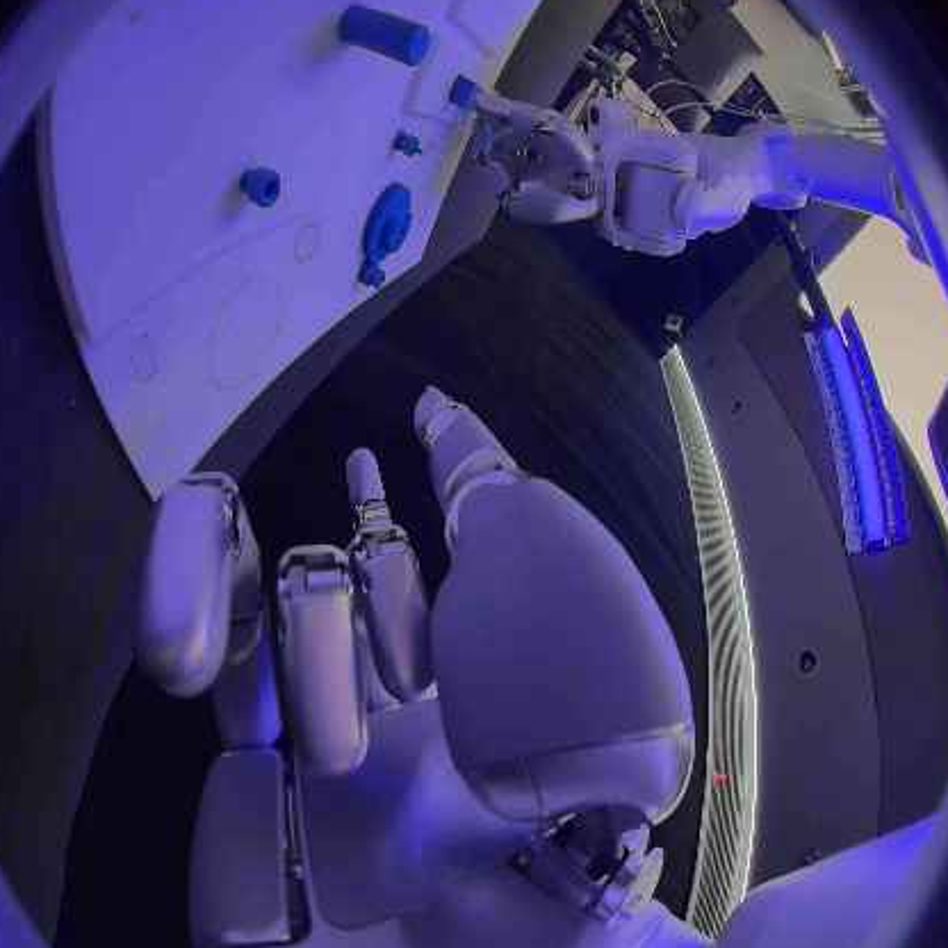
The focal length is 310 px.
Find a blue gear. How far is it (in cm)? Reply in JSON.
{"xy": [390, 217], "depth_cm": 20.8}
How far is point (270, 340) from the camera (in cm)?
18.1
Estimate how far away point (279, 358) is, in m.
0.21
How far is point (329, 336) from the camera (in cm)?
27.2
